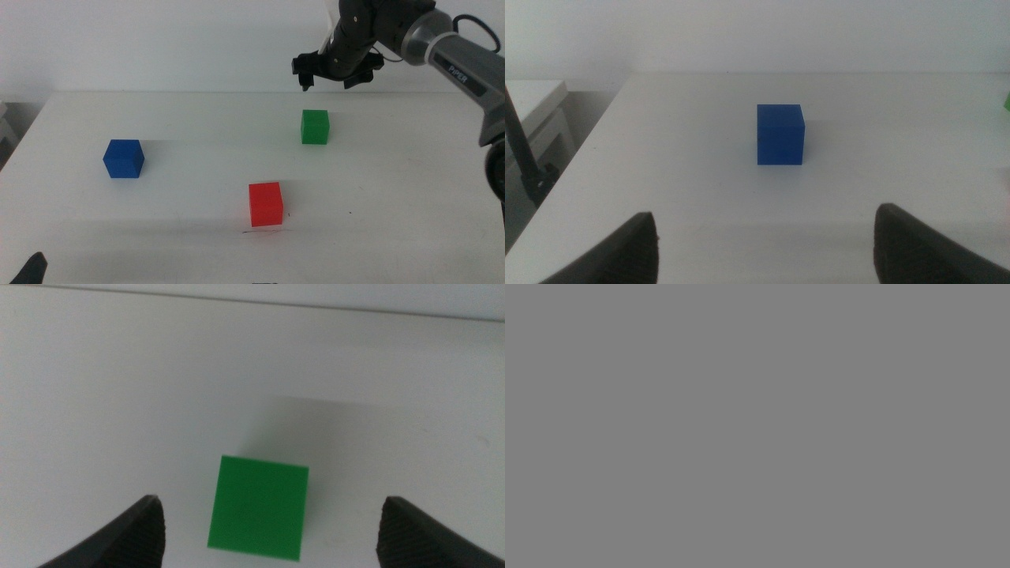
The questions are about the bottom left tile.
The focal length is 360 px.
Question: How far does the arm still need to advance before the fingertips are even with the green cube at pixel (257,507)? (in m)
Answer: ~0.068 meters.

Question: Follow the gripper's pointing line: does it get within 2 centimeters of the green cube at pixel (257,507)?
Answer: No.

